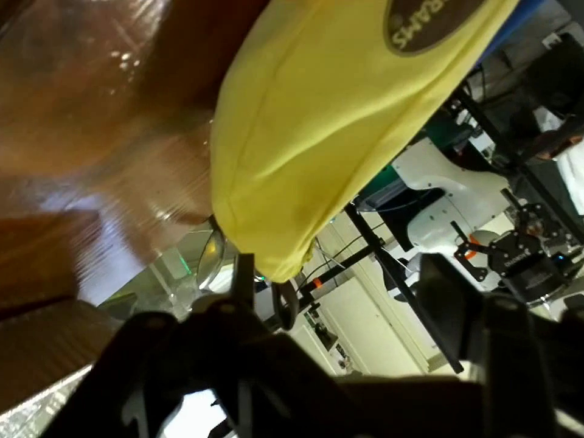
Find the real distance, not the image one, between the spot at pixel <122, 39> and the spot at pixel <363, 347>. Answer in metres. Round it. 4.3 m
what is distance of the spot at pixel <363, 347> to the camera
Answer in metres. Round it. 4.2 m
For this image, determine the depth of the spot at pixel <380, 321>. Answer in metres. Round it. 4.2 m
